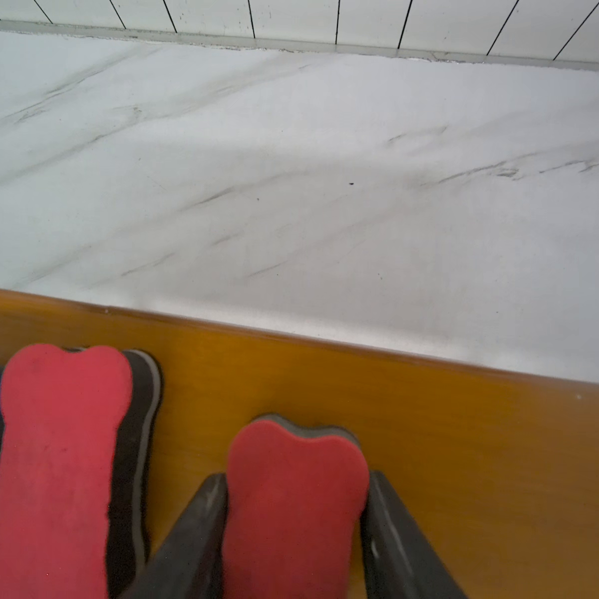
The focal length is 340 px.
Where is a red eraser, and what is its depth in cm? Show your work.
Position in the image: (325, 479)
Endpoints: (228, 506), (360, 514)
Size in the image = √((360 − 228)² + (514 − 506)²) = 132 px
Physical size ≈ 2.9 cm
Distance = focal length × physical size ÷ size in the image = 340 × 2.9 ÷ 132 = 7.5 cm
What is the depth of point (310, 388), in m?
0.108
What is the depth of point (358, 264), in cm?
26.5
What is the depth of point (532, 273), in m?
0.257
